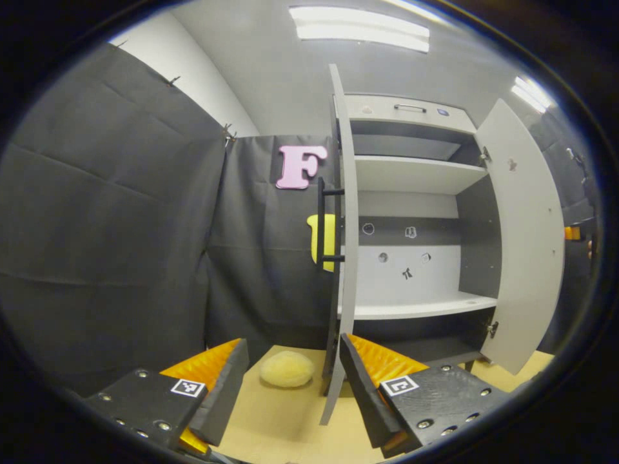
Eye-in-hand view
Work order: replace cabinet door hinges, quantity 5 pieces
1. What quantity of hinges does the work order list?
5 pieces
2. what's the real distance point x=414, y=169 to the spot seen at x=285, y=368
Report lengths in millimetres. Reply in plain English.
Roughly 836 mm.
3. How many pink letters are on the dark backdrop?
One
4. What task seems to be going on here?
Possibly picking up the yellow object or putting it in the cabinet
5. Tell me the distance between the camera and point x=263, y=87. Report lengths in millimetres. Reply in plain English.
Point x=263, y=87 sits about 1915 mm away.
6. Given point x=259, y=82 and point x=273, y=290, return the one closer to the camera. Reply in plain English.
point x=273, y=290
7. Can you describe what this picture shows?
A wide-angle view past two gripper fingers shows an open, mostly empty white cabinet beside a dark cloth backdrop, with a yellow oval object on a light wooden surface.
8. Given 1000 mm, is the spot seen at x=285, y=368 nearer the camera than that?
Yes.
